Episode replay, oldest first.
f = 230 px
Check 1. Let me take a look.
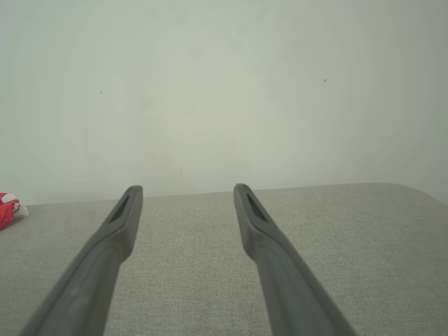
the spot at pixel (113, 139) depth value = 63.6 centimetres.
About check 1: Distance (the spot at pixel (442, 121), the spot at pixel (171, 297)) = 76.5 centimetres.
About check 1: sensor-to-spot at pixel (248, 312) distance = 23.3 centimetres.
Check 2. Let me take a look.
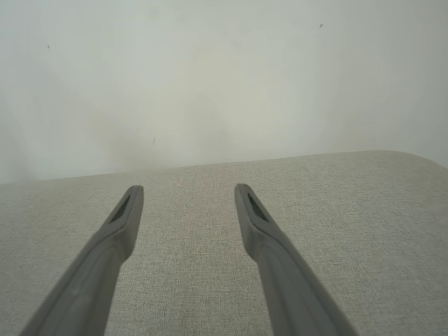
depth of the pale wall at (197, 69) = 49.7 centimetres.
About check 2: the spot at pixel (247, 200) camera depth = 9.9 centimetres.
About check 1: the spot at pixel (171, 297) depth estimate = 24.8 centimetres.
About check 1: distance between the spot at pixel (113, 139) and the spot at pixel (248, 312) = 57.9 centimetres.
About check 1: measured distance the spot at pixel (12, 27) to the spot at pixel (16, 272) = 65.4 centimetres.
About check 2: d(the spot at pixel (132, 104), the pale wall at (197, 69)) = 17.3 centimetres.
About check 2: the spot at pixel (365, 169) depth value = 35.5 centimetres.
